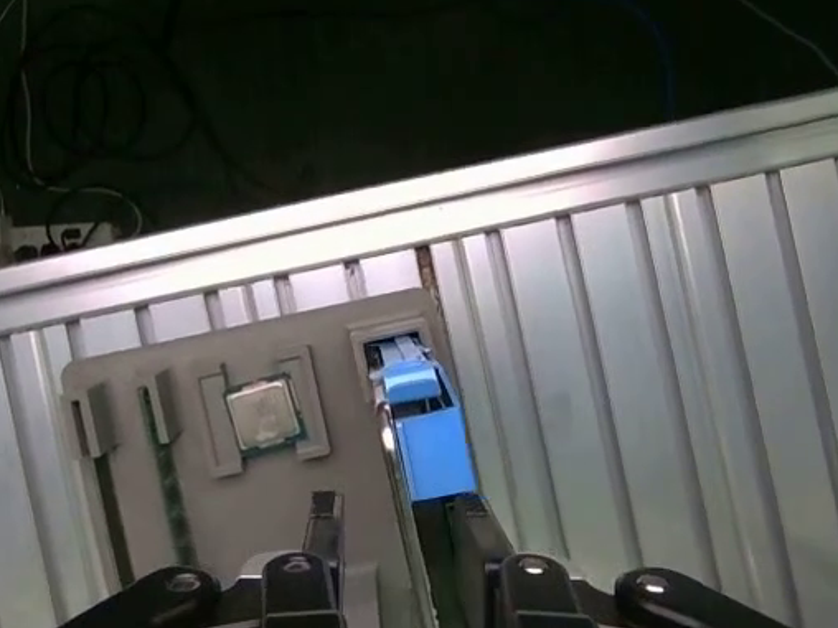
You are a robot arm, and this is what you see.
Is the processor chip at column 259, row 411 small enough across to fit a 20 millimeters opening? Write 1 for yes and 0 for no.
0
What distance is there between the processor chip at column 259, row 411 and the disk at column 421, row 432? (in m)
About 0.157 meters apart.
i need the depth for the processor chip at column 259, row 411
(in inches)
The processor chip at column 259, row 411 sits about 13.4 inches away.
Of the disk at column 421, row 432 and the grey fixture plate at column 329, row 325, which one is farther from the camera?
The grey fixture plate, by depth.
